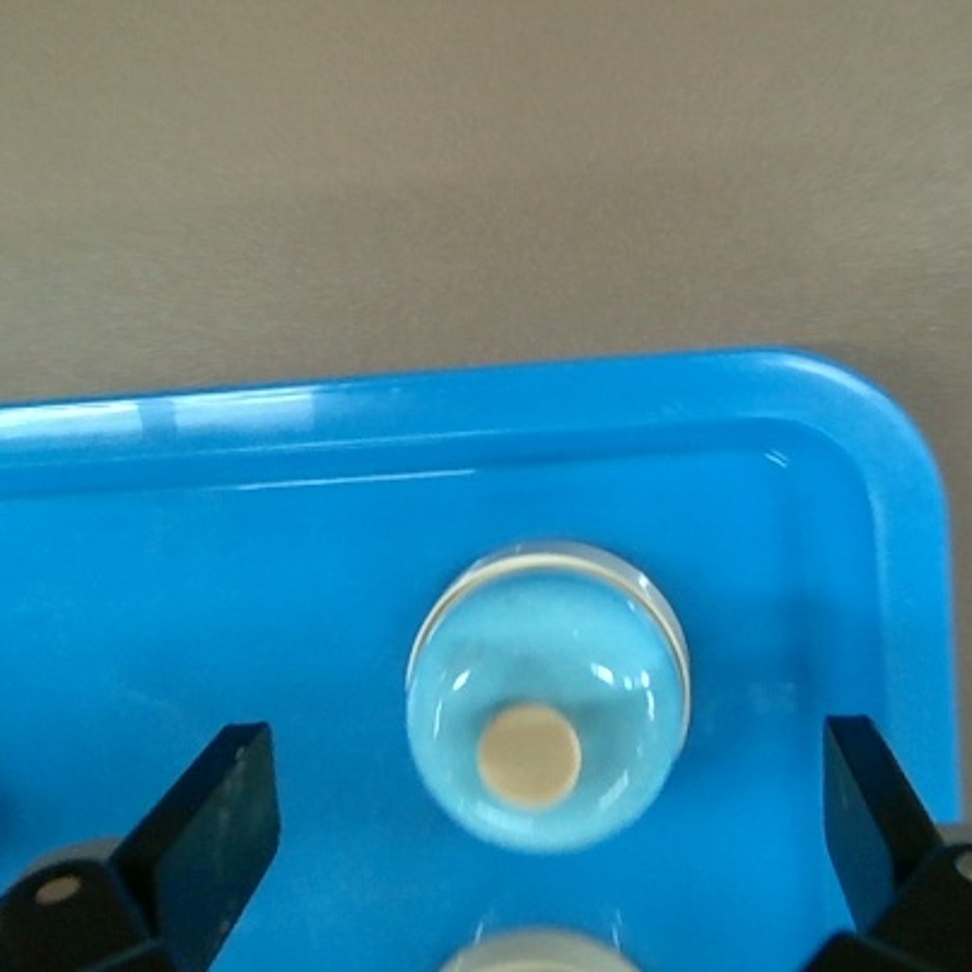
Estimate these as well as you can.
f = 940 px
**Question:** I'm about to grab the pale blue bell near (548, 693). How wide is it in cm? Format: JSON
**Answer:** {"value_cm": 6}

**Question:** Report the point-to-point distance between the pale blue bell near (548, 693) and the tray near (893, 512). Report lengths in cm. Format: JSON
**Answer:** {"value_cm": 8}

